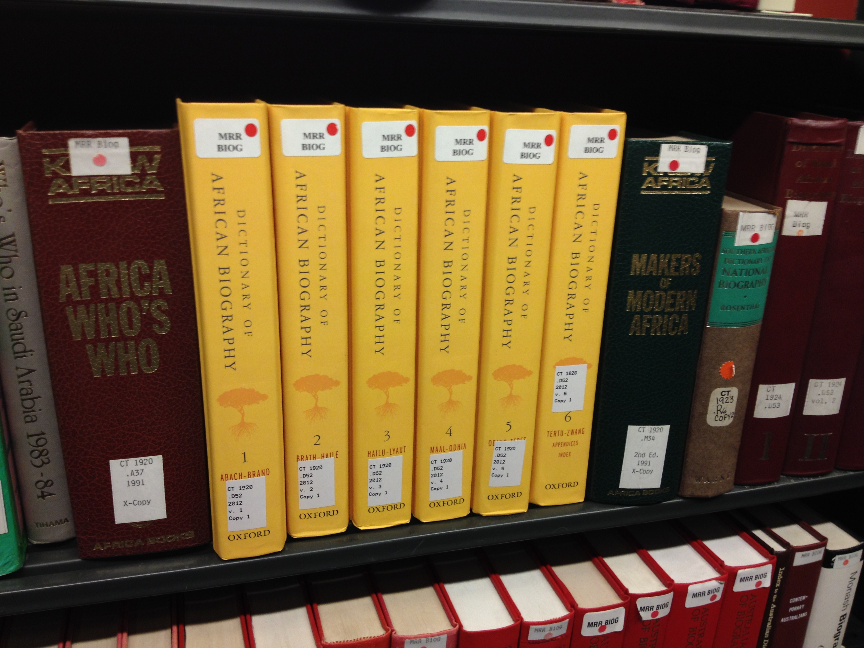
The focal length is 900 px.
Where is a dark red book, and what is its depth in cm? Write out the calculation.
Pixel: (122, 335)
Opposite edges: (94, 131), (146, 549)
Span in the image = √((146 - 94)² + (549 - 131)²) = 421 px
Actual span ≈ 25.4 cm
Depth = focal length × actual span / span in the image = 900 × 25.4 / 421 = 54.3 cm
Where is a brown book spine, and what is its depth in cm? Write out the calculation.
Pixel: (728, 346)
Opposite edges: (702, 494), (754, 204)
Span in the image = √((754 - 702)² + (494 - 204)²) = 295 px
Actual span ≈ 21.0 cm
Depth = focal length × actual span / span in the image = 900 × 21.0 / 295 = 64.1 cm
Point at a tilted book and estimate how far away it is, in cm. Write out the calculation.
Pixel: (236, 321)
Opposite edges: (222, 104), (253, 553)
Span in the image = √((253 - 222)² + (553 - 104)²) = 450 px
Actual span ≈ 27.5 cm
Depth = focal length × actual span / span in the image = 900 × 27.5 / 450 = 55.0 cm
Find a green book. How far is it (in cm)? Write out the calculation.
Pixel: (655, 315)
Opposite edges: (629, 502), (678, 136)
Span in the image = √((678 - 629)² + (502 - 136)²) = 369 px
Actual span ≈ 25.6 cm
Depth = focal length × actual span / span in the image = 900 × 25.6 / 369 = 62.4 cm
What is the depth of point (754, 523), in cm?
76.4
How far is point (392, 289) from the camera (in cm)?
57.3
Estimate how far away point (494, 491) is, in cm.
63.8
